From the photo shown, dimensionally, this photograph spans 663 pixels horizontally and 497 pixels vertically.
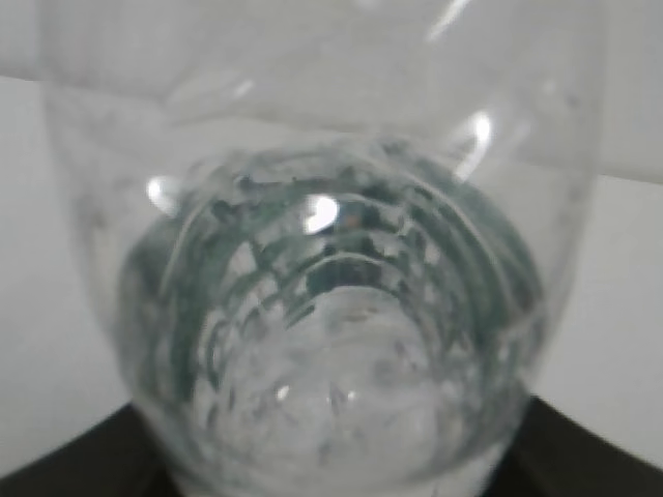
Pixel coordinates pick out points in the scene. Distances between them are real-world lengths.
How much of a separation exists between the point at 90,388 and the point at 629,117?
0.438 metres

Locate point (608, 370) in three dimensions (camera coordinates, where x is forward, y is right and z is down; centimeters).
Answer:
(29.2, 15.6, 8.0)

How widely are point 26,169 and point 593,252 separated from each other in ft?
1.488

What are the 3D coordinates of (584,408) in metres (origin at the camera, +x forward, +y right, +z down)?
(0.272, 0.133, 0.095)

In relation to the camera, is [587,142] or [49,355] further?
[587,142]

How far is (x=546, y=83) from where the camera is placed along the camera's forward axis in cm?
42.0

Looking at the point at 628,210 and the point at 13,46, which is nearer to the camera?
the point at 628,210

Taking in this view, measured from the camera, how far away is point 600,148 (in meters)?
0.444

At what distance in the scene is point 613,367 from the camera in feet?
0.962

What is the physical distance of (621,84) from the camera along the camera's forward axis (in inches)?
15.98

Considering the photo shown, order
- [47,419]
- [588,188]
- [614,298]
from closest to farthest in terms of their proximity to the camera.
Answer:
[47,419] → [614,298] → [588,188]

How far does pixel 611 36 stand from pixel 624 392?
264 mm

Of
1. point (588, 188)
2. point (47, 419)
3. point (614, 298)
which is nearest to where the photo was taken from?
point (47, 419)

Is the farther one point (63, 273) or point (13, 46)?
point (13, 46)

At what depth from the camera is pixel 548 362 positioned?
0.295 metres

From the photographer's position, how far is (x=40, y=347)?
0.293 m

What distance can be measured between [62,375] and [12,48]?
1.404 ft

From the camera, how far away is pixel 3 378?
0.276 metres

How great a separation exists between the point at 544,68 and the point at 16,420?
0.431 metres

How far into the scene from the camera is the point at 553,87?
420mm

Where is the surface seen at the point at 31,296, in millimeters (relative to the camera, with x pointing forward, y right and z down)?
(323, -190, 42)

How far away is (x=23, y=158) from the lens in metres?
0.439

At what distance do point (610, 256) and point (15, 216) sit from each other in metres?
0.438
